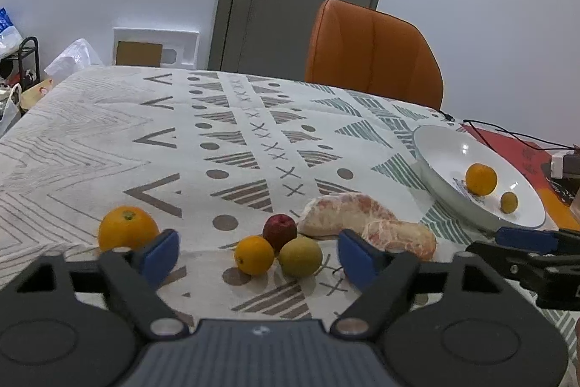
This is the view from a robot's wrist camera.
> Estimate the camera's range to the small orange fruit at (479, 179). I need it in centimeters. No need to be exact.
Roughly 31 cm from the viewpoint.
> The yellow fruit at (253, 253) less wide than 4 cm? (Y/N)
Y
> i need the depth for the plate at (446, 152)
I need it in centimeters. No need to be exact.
Approximately 38 cm.
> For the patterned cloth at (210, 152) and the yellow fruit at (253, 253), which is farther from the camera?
The patterned cloth, by depth.
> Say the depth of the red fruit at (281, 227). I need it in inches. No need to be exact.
About 8 in from the camera.
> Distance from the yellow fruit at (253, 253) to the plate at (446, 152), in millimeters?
About 330 mm, straight-line.
